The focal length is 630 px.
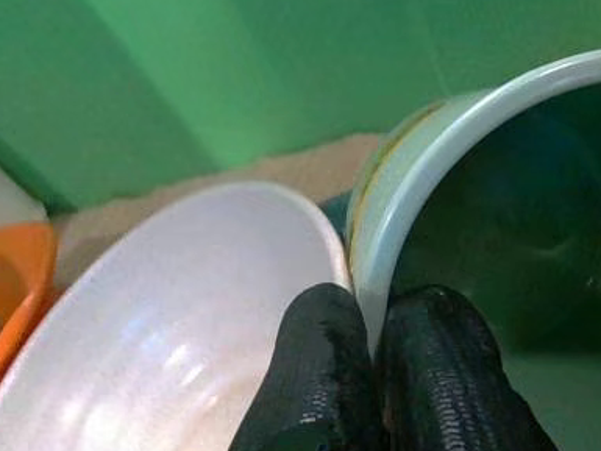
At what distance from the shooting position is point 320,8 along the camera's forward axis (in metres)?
0.28

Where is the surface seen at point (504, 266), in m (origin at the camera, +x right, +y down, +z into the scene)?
(0.050, 0.010, 0.151)

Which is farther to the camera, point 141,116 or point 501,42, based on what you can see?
point 141,116

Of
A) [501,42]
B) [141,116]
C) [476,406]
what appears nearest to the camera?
[476,406]

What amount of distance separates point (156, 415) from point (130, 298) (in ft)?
0.14

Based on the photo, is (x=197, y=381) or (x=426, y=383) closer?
(x=426, y=383)

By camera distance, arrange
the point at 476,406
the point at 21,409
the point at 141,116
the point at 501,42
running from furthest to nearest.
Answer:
the point at 141,116 > the point at 501,42 > the point at 21,409 > the point at 476,406

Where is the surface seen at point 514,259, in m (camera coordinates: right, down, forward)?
(0.051, 0.008, 0.150)

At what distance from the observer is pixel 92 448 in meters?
0.22

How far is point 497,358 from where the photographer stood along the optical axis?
0.246ft

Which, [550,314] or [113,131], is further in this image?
[113,131]

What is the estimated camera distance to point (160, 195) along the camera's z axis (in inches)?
16.65

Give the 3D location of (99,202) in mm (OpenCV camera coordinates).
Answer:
(-145, -16, 466)

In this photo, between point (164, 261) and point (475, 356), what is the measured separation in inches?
6.52

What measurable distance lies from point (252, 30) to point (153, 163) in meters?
0.13

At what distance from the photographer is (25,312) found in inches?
10.69

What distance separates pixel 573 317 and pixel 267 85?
218 mm

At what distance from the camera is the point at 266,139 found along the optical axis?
13.94 inches

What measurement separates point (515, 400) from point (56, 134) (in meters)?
0.41

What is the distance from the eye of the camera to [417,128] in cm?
10.3

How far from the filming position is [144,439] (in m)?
0.22

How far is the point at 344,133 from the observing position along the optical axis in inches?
12.92

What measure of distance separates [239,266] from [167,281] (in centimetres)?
3.1
